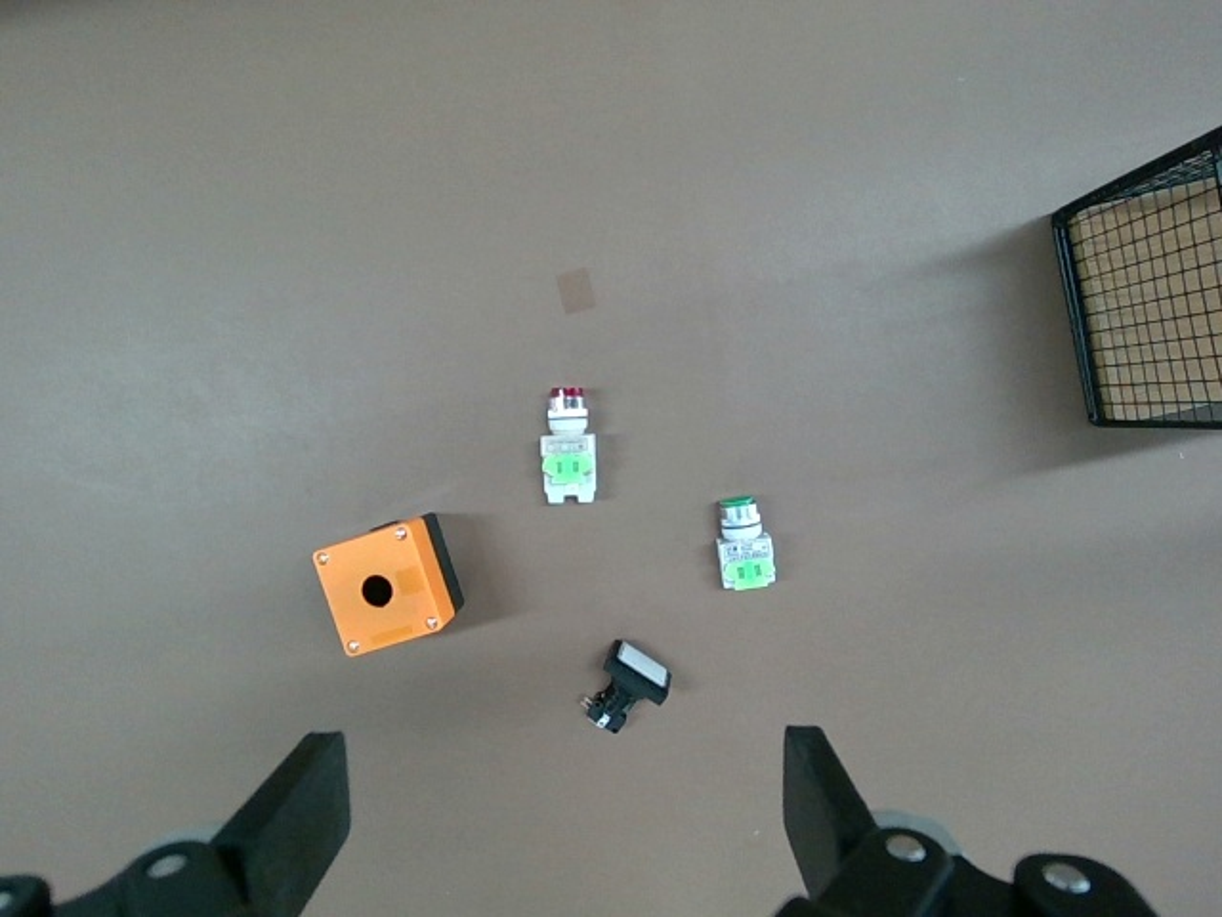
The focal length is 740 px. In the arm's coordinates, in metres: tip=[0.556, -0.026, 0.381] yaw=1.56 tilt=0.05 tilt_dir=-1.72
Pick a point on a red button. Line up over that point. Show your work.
Red button: at (568, 451)
Going straight down, the gripper lands at: (631, 508)
Offset right in the picture ≈ -0.043 m
Offset up in the picture ≈ 0.044 m
Picture right, in the arm's axes = (cos(yaw), sin(yaw)) = (cos(1.56), sin(1.56)) = (0.011, 1.000)
Picture up, in the arm's axes = (-sin(yaw), cos(yaw)) = (-1.000, 0.011)
Move = offset right * picture right + offset up * picture up = -0.043 * (0.011, 1.000) + 0.044 * (-1.000, 0.011) = (-0.044, -0.043) m
Target = tip + move = (0.556, -0.026) + (-0.044, -0.043) = (0.512, -0.069) m
Length of the move = sqrt((-0.044)^2 + (-0.043)^2) = 0.062 m
Lined up before moving (within 0.02 m)? 0.062 >= 0.02, so no
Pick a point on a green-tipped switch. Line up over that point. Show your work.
Green-tipped switch: at (745, 545)
Going straight down, the gripper lands at: (631, 508)
Offset right in the picture ≈ 0.080 m
Offset up in the picture ≈ -0.024 m
Picture right, in the arm's axes = (cos(yaw), sin(yaw)) = (cos(1.56), sin(1.56)) = (0.011, 1.000)
Picture up, in the arm's axes = (-sin(yaw), cos(yaw)) = (-1.000, 0.011)
Move = offset right * picture right + offset up * picture up = 0.080 * (0.011, 1.000) + (-0.024) * (-1.000, 0.011) = (0.025, 0.080) m
Target = tip + move = (0.556, -0.026) + (0.025, 0.080) = (0.581, 0.054) m
Length of the move = sqrt(0.025^2 + 0.080^2) = 0.084 m
Lined up before moving (within 0.02 m)? 0.084 >= 0.02, so no
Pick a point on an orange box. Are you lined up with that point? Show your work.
Orange box: at (388, 585)
Going straight down, the gripper lands at: (631, 508)
Offset right in the picture ≈ -0.166 m
Offset up in the picture ≈ -0.044 m
Picture right, in the arm's axes = (cos(yaw), sin(yaw)) = (cos(1.56), sin(1.56)) = (0.011, 1.000)
Picture up, in the arm's axes = (-sin(yaw), cos(yaw)) = (-1.000, 0.011)
Move = offset right * picture right + offset up * picture up = -0.166 * (0.011, 1.000) + (-0.044) * (-1.000, 0.011) = (0.042, -0.166) m
Target = tip + move = (0.556, -0.026) + (0.042, -0.166) = (0.598, -0.192) m
Length of the move = sqrt(0.042^2 + (-0.166)^2) = 0.171 m
Lined up (within 0.02 m)? 0.171 >= 0.02, so no
